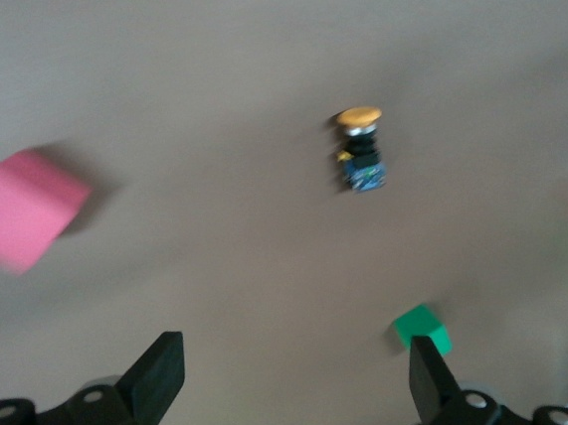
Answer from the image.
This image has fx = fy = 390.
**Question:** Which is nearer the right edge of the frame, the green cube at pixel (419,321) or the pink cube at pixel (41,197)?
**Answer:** the green cube

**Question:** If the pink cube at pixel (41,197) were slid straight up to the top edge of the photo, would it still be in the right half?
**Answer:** no

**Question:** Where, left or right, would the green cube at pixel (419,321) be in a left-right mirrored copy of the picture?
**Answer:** left

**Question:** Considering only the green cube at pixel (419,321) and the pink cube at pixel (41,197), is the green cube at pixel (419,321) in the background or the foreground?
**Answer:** the background

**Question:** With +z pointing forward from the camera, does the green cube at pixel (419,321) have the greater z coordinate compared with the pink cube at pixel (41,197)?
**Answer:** yes

